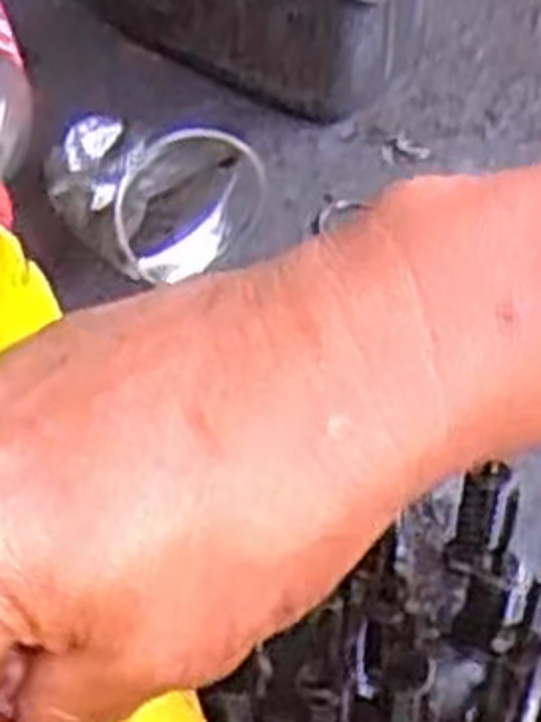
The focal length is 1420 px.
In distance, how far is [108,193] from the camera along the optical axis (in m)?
0.83

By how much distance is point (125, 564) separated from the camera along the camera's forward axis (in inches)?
9.98

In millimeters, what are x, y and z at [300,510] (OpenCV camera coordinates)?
(5, 26, 253)

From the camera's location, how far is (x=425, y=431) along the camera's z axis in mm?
253

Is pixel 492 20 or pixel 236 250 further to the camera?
pixel 492 20

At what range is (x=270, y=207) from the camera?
0.86m

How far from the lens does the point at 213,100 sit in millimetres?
919

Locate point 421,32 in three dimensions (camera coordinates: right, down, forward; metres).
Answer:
(0.099, -0.217, 0.924)

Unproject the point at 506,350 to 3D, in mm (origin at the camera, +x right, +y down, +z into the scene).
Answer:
(42, -2, 253)

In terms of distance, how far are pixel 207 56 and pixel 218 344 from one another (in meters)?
0.66

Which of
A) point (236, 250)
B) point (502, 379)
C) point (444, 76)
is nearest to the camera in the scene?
point (502, 379)

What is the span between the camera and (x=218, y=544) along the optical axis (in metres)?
0.25

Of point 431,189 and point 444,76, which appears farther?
point 444,76

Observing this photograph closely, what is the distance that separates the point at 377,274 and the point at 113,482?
0.06 metres

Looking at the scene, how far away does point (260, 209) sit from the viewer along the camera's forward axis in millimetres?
850

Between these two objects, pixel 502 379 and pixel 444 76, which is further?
pixel 444 76

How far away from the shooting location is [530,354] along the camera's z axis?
25.4cm

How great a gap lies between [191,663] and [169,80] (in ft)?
2.31

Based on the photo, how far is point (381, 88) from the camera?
35.36 inches

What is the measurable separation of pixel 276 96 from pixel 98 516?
67.2cm

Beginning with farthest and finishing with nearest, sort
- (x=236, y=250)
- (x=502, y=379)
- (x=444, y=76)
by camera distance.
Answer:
(x=444, y=76) > (x=236, y=250) > (x=502, y=379)

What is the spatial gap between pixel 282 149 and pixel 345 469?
642 mm

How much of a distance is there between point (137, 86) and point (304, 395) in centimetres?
72.0
